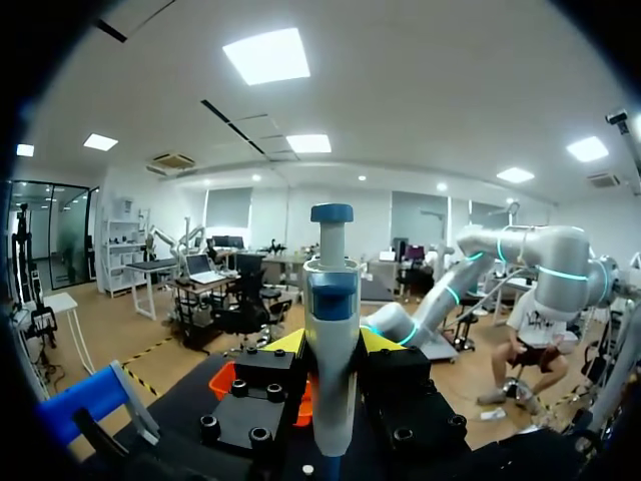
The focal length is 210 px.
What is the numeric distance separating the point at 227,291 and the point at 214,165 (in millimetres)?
2628

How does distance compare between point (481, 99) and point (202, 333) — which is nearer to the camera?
point (481, 99)

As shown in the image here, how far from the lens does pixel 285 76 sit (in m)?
1.31

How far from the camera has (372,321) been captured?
1.890 feet

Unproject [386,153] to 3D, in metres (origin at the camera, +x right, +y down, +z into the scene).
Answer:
(0.884, -1.565, 3.102)

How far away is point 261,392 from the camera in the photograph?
65mm

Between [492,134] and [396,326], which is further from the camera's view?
[492,134]

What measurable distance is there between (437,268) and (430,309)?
177.3cm

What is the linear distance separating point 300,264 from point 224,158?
2470 mm

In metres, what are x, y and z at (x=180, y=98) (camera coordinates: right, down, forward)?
(-1.542, -1.562, 1.331)

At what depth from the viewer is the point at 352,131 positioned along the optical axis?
2.46 m

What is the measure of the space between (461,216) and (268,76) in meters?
5.48

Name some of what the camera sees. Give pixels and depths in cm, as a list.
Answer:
- pipette (331, 332): 8.7 cm

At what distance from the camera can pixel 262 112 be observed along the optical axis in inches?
77.05

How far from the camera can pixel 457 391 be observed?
133.1cm

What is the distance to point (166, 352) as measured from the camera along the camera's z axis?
154.1cm

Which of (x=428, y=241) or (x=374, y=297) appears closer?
(x=374, y=297)

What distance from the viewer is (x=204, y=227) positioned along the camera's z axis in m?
3.04
